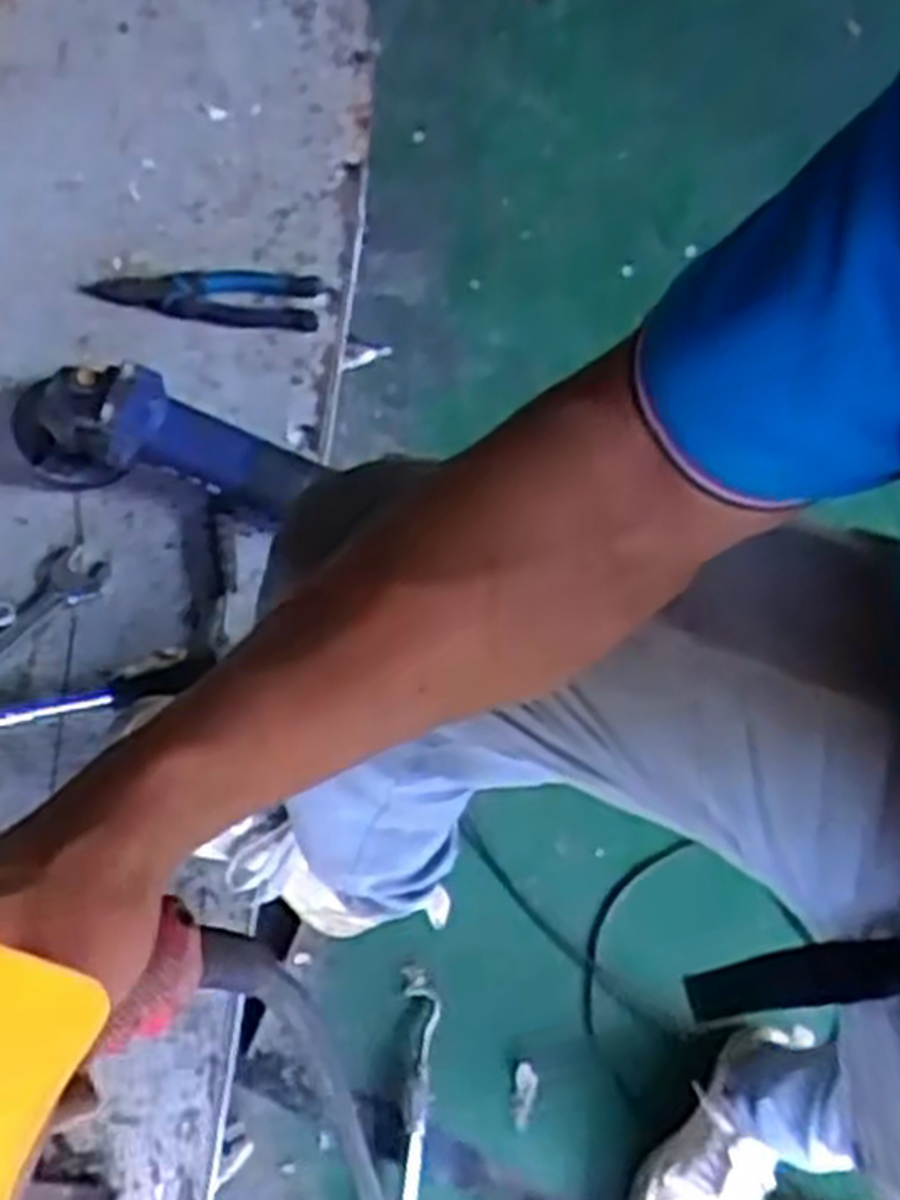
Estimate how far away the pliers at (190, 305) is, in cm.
108.1
